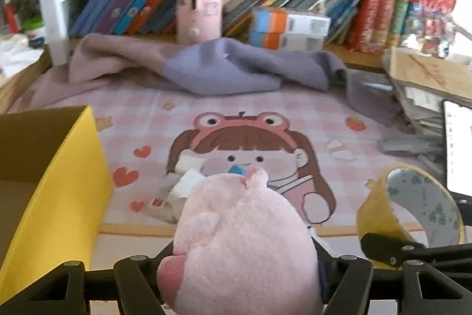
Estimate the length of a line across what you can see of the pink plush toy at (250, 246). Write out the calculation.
Real size ≈ 5.1 cm
Opposite edges: (173, 243), (316, 250)
Apparent size = √((316 - 173)² + (250 - 243)²) = 143 px
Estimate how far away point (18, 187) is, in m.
0.320
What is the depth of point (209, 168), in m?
0.377
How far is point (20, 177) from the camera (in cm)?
31.9
